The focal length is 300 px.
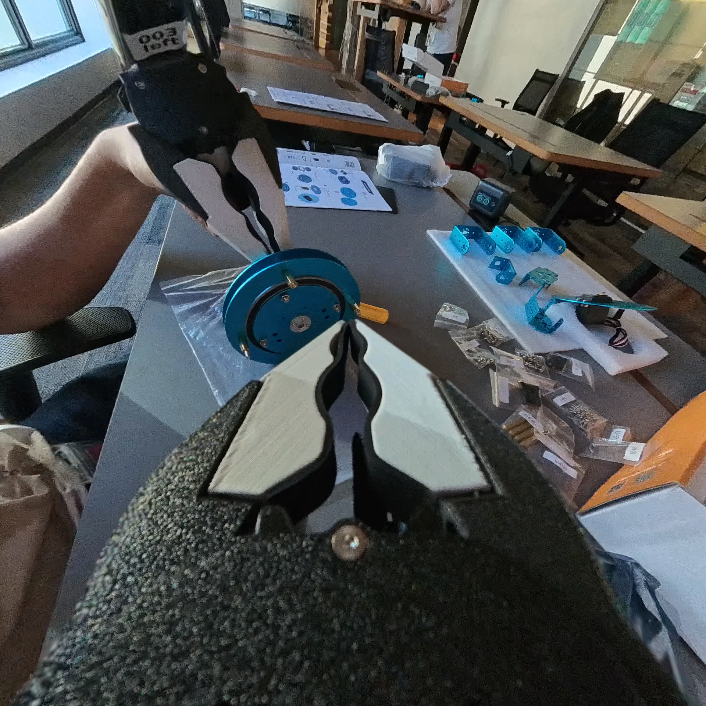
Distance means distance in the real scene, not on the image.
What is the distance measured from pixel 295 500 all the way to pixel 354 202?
622 mm

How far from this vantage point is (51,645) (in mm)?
154

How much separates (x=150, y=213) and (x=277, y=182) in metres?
2.09

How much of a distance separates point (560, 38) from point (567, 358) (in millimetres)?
6005

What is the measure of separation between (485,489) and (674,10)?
5.71 metres

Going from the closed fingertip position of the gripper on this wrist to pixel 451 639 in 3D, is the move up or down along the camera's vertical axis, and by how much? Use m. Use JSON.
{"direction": "down", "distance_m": 0.055}

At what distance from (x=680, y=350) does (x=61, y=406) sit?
882mm

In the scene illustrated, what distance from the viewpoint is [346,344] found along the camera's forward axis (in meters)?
0.13

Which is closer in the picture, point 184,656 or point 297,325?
point 184,656

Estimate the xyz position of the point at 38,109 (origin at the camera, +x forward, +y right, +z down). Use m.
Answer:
(2.072, -2.198, -1.702)

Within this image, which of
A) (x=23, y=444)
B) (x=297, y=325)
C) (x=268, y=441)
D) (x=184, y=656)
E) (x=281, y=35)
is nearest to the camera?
(x=184, y=656)

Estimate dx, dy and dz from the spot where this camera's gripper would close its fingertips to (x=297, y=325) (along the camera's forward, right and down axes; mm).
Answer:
(99, -46, -8)

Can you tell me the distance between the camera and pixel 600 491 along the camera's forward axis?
0.25 m

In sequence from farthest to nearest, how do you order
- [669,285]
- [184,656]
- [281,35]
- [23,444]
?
[281,35], [669,285], [23,444], [184,656]

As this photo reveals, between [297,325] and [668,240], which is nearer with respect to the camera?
[297,325]

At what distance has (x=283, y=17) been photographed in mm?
4752

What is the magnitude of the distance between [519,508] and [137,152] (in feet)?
1.11

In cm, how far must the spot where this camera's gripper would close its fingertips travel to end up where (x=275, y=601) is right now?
12.0

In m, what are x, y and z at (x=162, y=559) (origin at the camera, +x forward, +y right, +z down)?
(0.053, -0.034, 0.037)

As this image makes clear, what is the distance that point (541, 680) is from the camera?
0.04 m

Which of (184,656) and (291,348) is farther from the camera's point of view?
(291,348)

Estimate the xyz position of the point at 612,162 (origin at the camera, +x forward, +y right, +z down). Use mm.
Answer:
(1415, 1241, -909)

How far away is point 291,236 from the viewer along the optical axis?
0.47m

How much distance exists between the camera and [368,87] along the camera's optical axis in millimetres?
3723

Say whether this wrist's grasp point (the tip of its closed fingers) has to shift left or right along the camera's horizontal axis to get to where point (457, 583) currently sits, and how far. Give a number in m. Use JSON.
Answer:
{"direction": "right", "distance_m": 0.017}

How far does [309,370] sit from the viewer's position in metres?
0.10

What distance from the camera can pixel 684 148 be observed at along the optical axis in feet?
9.87
